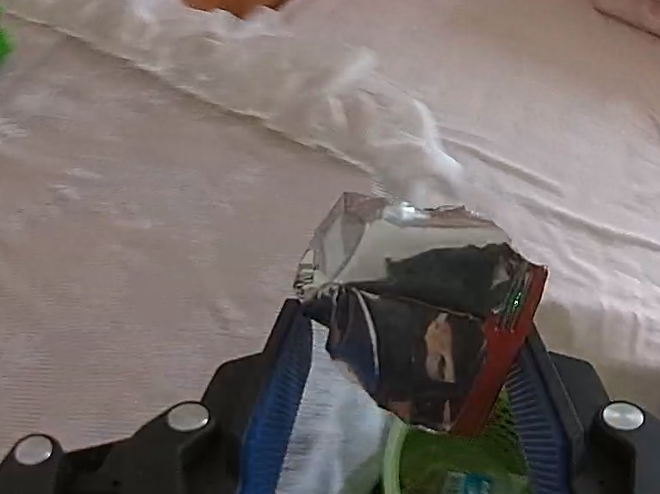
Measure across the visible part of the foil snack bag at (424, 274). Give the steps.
True span: about 4.4 cm
Edges: (370, 394), (455, 207)
Apparent span = sqrt((455 - 370)^2 + (394 - 207)^2) = 205 px
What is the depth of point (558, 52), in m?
1.030
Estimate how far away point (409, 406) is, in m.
0.102
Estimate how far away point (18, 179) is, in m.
0.287
